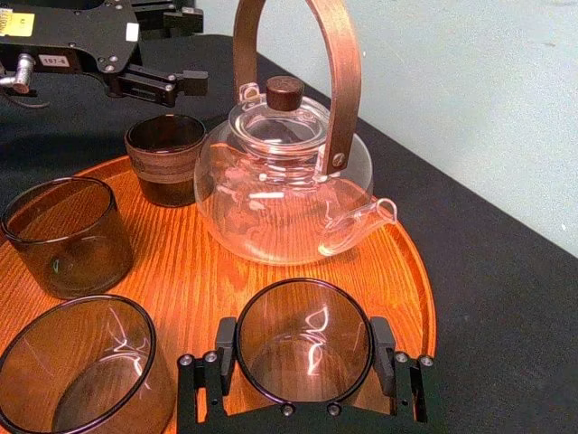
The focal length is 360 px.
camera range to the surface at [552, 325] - 25.6 cm
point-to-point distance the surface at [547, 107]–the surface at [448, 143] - 10.3 cm
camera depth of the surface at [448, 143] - 39.1 cm
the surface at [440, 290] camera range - 27.4 cm
